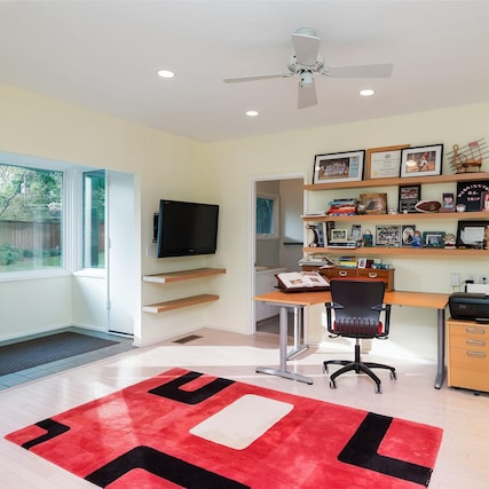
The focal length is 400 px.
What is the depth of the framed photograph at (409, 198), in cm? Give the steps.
Edges: (409, 184), (409, 213)
Physical size: about 29.3 cm
Size in the image = 213 - 184 = 29 px
Depth = focal length * physical size / size in the image = 400 * 29.3 / 29 = 404.1 cm
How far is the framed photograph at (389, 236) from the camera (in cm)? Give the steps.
Edges: (374, 237), (401, 237)
Physical size: about 29.2 cm
Size in the image = 401 - 374 = 27 px
Depth = focal length * physical size / size in the image = 400 * 29.2 / 27 = 432.6 cm
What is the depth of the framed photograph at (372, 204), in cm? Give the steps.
Edges: (358, 203), (387, 203)
Physical size: about 31.6 cm
Size in the image = 387 - 358 = 29 px
Depth = focal length * physical size / size in the image = 400 * 31.6 / 29 = 435.9 cm
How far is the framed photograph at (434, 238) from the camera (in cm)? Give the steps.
Edges: (422, 237), (445, 237)
Physical size: about 23.0 cm
Size in the image = 445 - 422 = 23 px
Depth = focal length * physical size / size in the image = 400 * 23.0 / 23 = 400.0 cm
